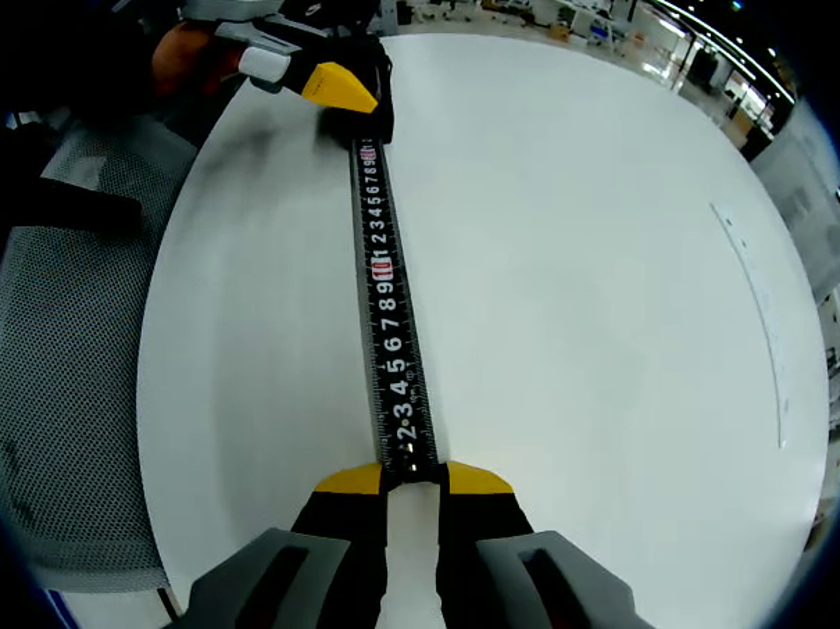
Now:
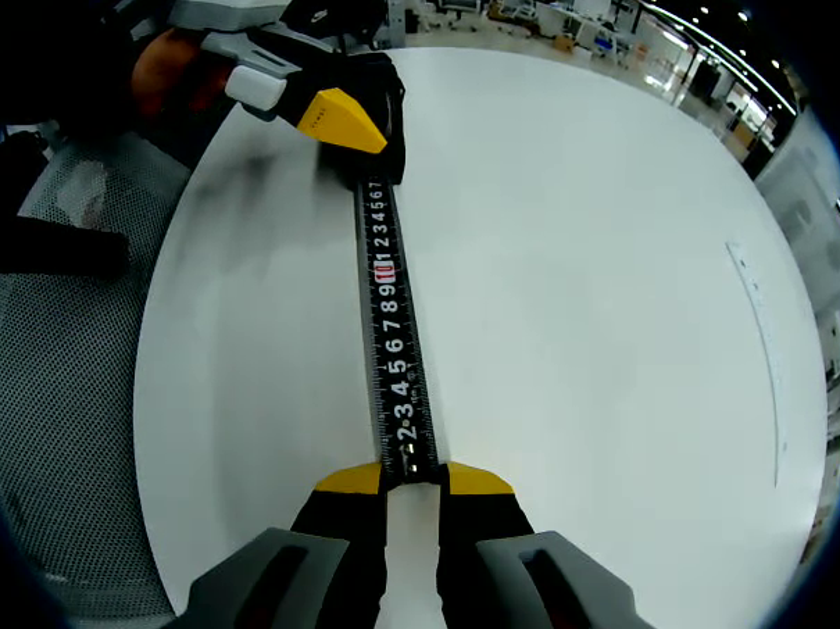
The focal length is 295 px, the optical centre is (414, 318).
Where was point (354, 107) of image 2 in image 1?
[349, 76]
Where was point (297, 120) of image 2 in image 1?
[301, 88]
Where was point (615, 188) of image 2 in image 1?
[595, 155]
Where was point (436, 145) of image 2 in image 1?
[425, 118]
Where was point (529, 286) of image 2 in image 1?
[509, 231]
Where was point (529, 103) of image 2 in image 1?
[515, 83]
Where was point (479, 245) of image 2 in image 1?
[462, 196]
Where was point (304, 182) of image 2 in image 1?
[305, 151]
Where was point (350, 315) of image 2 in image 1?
[344, 255]
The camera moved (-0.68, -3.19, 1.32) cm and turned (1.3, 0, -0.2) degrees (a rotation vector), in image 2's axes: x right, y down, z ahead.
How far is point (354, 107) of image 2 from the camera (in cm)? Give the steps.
In image 1: (349, 76)
Lens distortion: too large to triangulate
Depth ≈ 12.8 cm
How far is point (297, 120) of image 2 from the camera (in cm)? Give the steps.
In image 1: (301, 88)
Lens distortion: too large to triangulate
Depth ≈ 12.6 cm
